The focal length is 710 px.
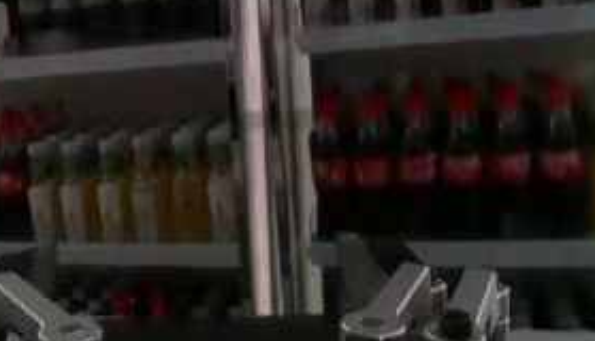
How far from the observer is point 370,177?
1.210 m

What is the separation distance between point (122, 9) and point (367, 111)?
1.603ft

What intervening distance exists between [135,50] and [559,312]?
841 millimetres

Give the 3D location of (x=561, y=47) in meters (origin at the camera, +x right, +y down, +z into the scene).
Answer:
(0.504, -0.241, 1.448)

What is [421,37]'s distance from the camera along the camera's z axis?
3.868 ft

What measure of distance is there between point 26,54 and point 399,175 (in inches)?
29.40

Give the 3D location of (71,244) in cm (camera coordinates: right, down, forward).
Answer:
(-42.5, 13.9, 129.7)

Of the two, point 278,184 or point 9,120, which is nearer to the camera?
point 278,184

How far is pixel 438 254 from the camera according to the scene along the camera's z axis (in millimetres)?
1189

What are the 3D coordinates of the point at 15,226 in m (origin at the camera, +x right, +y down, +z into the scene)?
(-0.554, 0.114, 1.341)

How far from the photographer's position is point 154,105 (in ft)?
5.168

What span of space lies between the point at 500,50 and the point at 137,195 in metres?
0.764

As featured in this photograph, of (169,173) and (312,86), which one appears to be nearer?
(169,173)

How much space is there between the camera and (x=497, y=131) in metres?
1.171

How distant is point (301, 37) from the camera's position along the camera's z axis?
3.860 feet

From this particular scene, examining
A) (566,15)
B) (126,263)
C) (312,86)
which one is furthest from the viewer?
(312,86)

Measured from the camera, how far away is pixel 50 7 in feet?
4.241

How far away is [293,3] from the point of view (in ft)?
3.906

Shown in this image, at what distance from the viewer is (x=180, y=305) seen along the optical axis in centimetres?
133.9

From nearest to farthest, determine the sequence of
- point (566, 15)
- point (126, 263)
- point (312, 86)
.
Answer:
point (566, 15)
point (126, 263)
point (312, 86)

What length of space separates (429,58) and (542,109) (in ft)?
1.159

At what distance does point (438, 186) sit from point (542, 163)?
159mm
